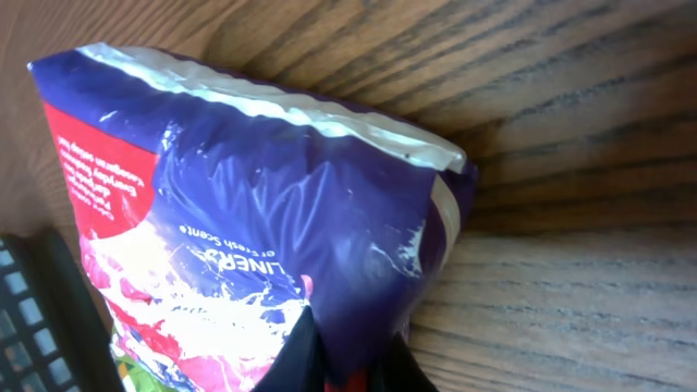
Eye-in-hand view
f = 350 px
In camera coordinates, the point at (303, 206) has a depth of 3 in.
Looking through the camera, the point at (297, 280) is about 3 in away.
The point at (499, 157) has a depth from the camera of 4 in.
